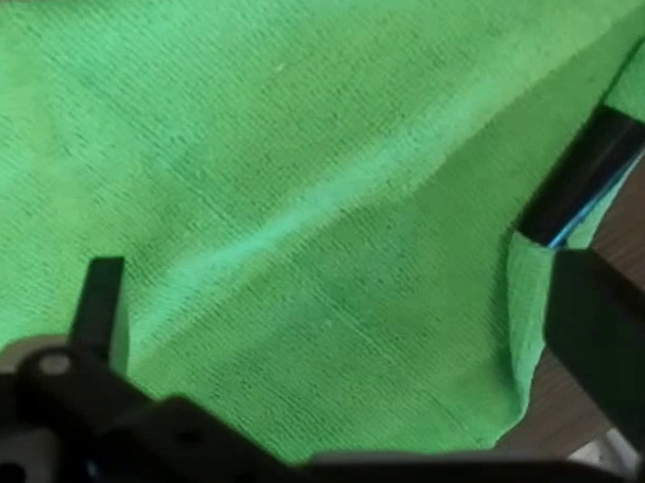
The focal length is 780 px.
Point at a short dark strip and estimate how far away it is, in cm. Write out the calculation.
Pixel: (587, 178)
Opposite edges: (534, 243), (631, 117)
Apparent size = √((631 - 534)² + (243 - 117)²) = 159 px
Actual size ≈ 5.2 cm
Distance = focal length · actual size / apparent size = 780 · 5.2 / 159 = 25.5 cm
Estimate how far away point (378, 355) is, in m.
0.29
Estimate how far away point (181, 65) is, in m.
0.23
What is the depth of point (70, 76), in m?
0.23
